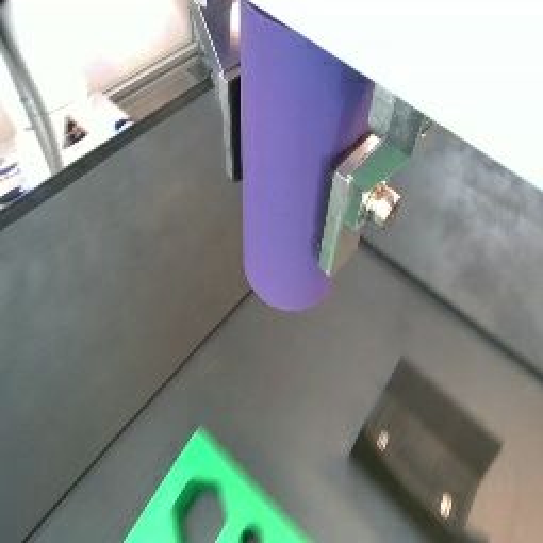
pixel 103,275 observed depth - 0.38 m
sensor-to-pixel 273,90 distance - 0.11 m
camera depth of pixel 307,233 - 0.14 m
